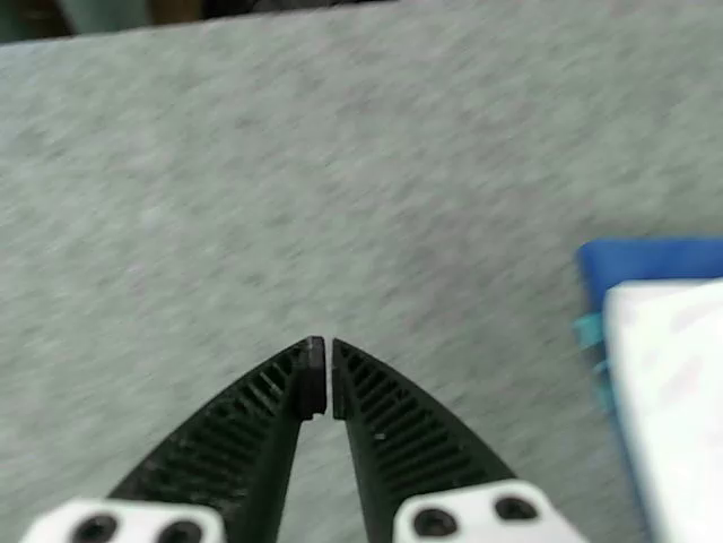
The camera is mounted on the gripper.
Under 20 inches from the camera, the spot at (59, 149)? Yep.
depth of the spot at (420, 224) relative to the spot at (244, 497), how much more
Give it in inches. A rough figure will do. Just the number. 8
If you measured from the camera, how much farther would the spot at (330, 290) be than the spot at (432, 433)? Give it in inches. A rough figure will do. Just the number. 7
